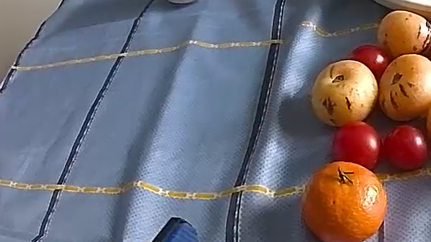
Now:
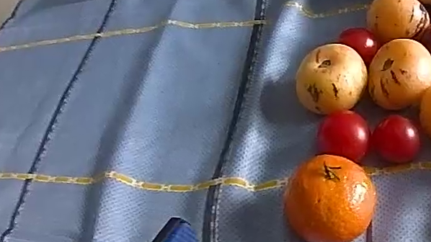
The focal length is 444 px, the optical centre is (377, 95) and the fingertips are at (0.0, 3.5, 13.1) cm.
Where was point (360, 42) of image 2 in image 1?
[371, 58]
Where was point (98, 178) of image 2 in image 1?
[126, 187]
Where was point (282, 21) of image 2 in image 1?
[297, 40]
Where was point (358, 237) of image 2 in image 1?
[371, 237]
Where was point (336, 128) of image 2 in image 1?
[349, 138]
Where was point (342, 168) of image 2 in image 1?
[355, 173]
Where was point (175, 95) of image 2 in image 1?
[198, 110]
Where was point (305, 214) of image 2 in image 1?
[321, 216]
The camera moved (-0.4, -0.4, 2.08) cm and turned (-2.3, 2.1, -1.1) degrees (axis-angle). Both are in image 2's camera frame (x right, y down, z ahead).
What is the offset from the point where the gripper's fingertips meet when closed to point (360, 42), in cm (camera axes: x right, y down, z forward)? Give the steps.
In image 1: (371, 58)
Lens distortion: small
Corrected for the turn = (371, 58) rotated by (2.3, -2.1, 1.1) degrees = (356, 40)
Disparity in x = 356 - 360 = -4 px, too small to triangulate
Depth by eye ≈ 29.5 cm
Right of the camera = (x - centre x) · depth / focal length = (360 - 377) · 29.5 / 444 = -1.1 cm
Down from the camera = (y - centre y) · depth / focal length = (42 - 95) · 29.5 / 444 = -3.5 cm
From the fingertips = (right, down, depth) - fingertips = (-1.1, -3.5, 29.5) - (0.0, 3.5, 13.1) = (-1.1, -7.0, 16.4) cm
Between the fingers? no
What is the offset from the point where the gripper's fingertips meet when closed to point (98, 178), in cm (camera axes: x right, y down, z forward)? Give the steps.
In image 1: (126, 187)
Lens distortion: significant, but it mostly cancels in the depth
Corrected for the turn = (126, 187) rotated by (2.3, -2.1, 1.1) degrees = (104, 165)
Disparity in y = 165 - 178 = -13 px
Pixels from centre = 165 - 95 = 70 px
Depth = (focal length · move down - pixels from centre · move ahead) / disparity = (444 · (-0.4) - 70 · 2.08) / (-13) = (-177.6 - 145.6) / (-13) = -323.2 / (-13) = 24.9 cm
Right of the camera ≈ -18.5 cm
Down from the camera ≈ 5.5 cm
From the fingertips = (right, down, depth) - fingertips = (-18.5, 5.5, 24.9) - (0.0, 3.5, 13.1) = (-18.5, 2.0, 11.8) cm
Between the fingers? no
